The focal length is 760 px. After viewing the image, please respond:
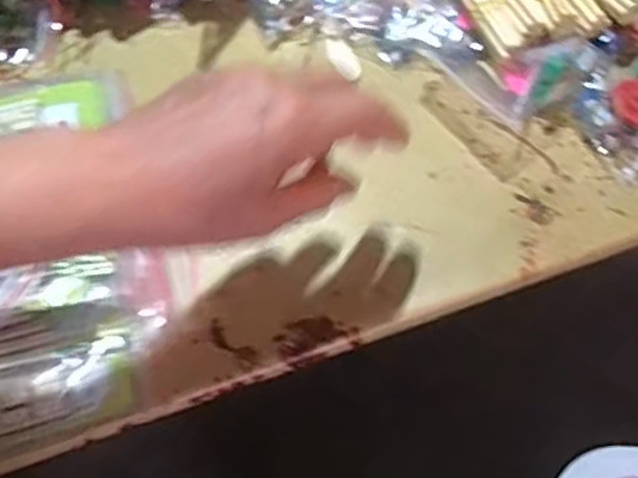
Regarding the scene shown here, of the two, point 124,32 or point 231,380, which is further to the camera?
point 124,32

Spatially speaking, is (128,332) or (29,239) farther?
(128,332)

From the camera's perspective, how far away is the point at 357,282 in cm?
40.3

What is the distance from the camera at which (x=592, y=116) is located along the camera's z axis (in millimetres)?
447

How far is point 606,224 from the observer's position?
16.33 inches

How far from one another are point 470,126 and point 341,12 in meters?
0.124

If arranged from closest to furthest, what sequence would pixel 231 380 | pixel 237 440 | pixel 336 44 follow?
pixel 231 380 < pixel 336 44 < pixel 237 440

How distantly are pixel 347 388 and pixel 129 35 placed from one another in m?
0.750

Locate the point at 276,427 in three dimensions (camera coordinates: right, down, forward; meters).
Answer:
(-0.063, 0.281, 1.138)

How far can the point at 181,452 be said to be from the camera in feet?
3.634

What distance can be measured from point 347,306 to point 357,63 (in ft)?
0.596

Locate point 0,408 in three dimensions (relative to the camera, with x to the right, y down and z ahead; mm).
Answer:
(-153, 81, 366)

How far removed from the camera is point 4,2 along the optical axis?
51.5 centimetres

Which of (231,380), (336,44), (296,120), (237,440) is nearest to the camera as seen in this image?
(296,120)

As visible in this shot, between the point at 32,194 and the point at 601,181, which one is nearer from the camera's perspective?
the point at 32,194

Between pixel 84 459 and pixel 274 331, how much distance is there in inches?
31.28

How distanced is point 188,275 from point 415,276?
12.0 cm

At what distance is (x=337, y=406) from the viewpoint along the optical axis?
1146 mm

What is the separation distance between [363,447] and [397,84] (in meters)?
0.741

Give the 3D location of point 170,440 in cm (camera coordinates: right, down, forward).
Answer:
(-21.7, 29.3, 110.9)

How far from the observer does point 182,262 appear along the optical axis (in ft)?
1.323

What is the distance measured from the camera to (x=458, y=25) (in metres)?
0.491

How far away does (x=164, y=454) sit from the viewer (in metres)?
1.103
